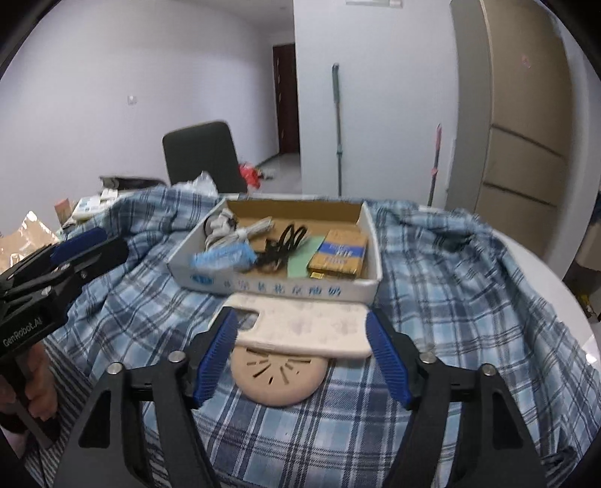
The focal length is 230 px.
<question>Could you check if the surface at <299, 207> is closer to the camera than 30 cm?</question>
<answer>nope</answer>
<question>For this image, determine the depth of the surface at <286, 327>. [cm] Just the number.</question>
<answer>19.9</answer>
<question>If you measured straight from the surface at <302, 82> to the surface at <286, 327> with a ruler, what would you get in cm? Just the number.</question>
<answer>138.8</answer>
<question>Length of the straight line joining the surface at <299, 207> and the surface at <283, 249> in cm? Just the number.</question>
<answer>10.9</answer>
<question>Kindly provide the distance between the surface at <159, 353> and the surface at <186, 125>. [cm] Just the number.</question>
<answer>232.5</answer>
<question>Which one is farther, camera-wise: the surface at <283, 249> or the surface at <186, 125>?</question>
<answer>surface at <186, 125></answer>
